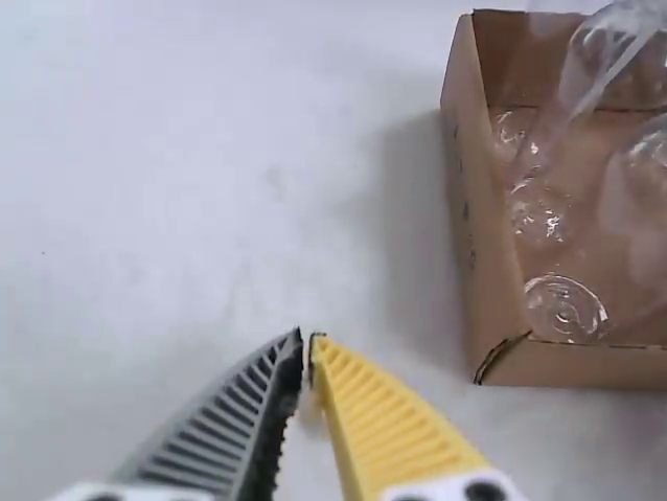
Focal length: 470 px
depth to the spot at pixel 184,226: 20.9 centimeters
more distant of the spot at pixel 276,184 / the spot at pixel 296,455: the spot at pixel 276,184
spatial distance the spot at pixel 634,322 to the spot at pixel 184,226: 18.8 centimeters
measured depth of the spot at pixel 630,472: 15.6 centimeters
range to the spot at pixel 368,478: 8.4 centimeters
further back: the spot at pixel 374,372 or the spot at pixel 634,322: the spot at pixel 634,322
the spot at pixel 368,478–the spot at pixel 296,455 distance: 8.4 centimeters
estimated 3D distance, the spot at pixel 374,372 to the spot at pixel 630,472: 10.8 centimeters
